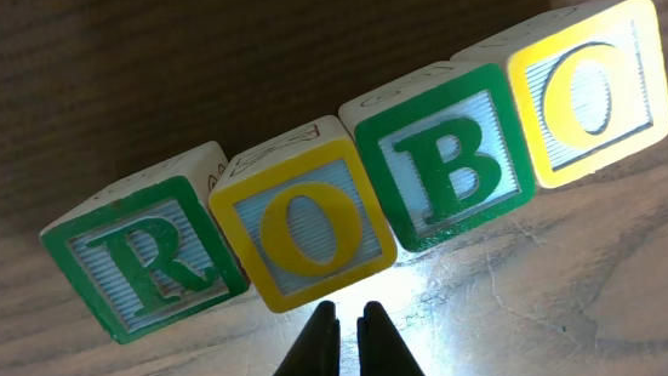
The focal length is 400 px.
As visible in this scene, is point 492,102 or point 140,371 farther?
point 140,371

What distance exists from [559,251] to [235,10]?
114 millimetres

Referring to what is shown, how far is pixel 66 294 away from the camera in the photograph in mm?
109

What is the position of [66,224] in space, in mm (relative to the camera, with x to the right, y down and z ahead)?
(-49, 7, 73)

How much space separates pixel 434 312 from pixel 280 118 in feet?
0.247

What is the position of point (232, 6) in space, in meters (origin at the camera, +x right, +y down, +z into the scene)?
(-0.023, -0.042, 0.091)

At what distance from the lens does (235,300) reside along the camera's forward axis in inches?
4.51

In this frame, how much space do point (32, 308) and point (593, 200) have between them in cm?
16.3

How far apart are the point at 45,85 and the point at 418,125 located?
8.6 centimetres

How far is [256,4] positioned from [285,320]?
0.086m

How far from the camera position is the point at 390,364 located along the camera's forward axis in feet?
0.209

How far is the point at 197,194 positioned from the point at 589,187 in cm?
10.9

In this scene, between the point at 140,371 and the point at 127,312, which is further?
the point at 140,371

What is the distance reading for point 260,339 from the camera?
4.69 inches

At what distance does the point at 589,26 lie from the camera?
0.229ft

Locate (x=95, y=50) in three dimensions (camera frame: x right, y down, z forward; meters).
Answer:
(-0.055, -0.032, 0.091)

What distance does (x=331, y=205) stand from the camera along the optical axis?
0.076 m

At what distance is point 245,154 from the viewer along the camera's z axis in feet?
0.315

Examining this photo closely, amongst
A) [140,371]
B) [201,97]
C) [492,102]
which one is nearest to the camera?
[492,102]

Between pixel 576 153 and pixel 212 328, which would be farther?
pixel 212 328

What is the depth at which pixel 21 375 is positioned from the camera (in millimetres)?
115

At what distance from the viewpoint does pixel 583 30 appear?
0.070 meters

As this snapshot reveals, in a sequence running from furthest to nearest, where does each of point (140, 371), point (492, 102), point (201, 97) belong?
point (140, 371) > point (201, 97) > point (492, 102)
